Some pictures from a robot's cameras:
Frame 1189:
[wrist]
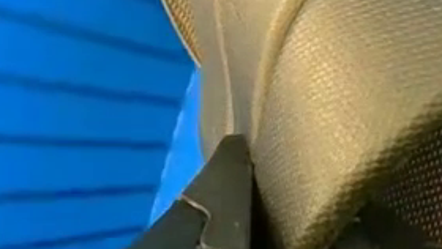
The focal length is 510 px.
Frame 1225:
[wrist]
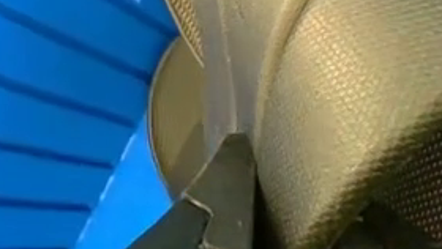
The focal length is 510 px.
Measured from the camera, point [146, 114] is 345 millimetres away.
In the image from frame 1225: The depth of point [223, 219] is 69 millimetres.
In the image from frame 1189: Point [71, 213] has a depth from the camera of 323 millimetres.
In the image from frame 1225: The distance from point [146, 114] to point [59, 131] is 66 millimetres.
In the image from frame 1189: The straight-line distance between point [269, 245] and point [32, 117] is 226 millimetres.
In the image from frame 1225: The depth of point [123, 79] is 318 millimetres.
